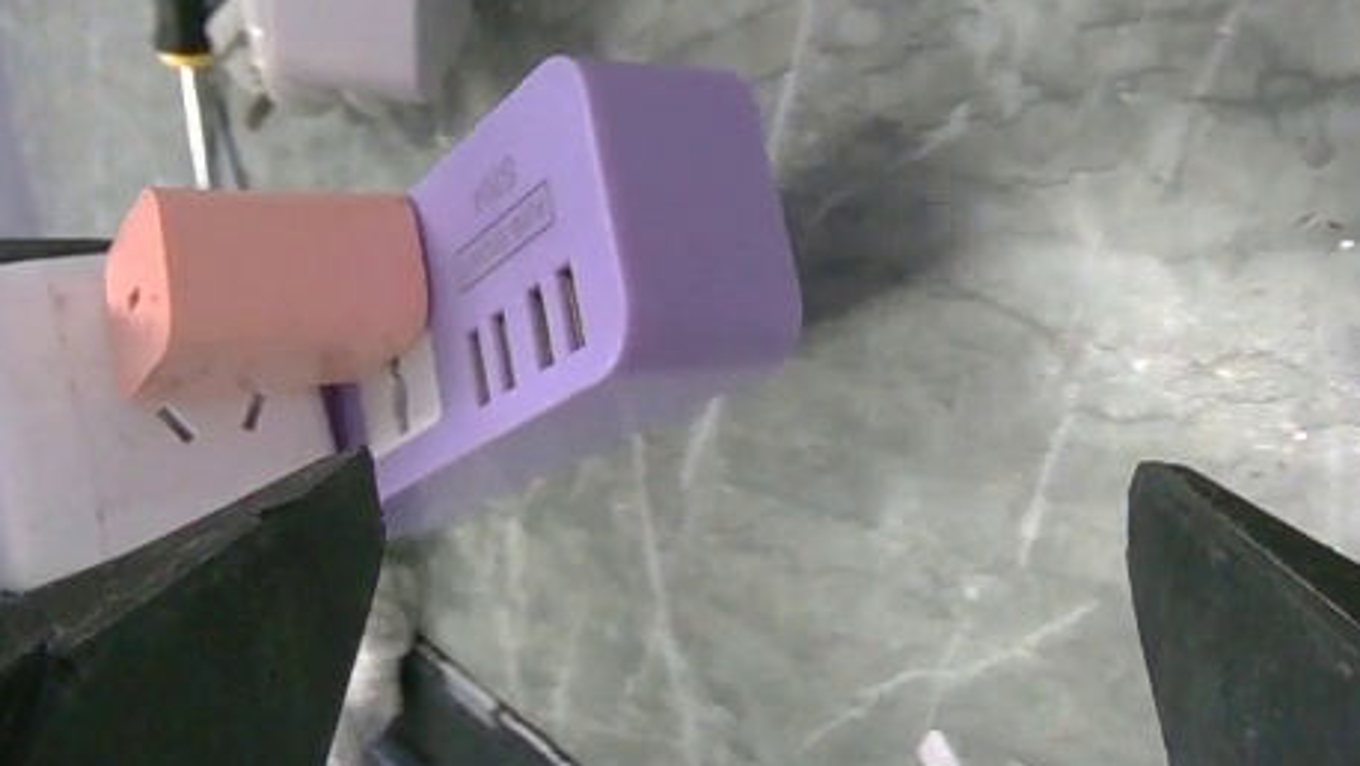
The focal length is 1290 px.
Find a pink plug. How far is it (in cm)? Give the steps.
Pixel: (262, 283)
Endpoints: (108, 293), (426, 293)
Apparent span = 426 - 108 = 318 px
Real span ≈ 5.2 cm
Depth = focal length · real span / apparent span = 1290 · 5.2 / 318 = 21.1 cm
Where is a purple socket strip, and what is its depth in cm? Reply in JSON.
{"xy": [613, 289], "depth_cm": 17.7}
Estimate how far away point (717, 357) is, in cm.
18.5
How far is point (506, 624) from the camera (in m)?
0.37
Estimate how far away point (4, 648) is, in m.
0.09
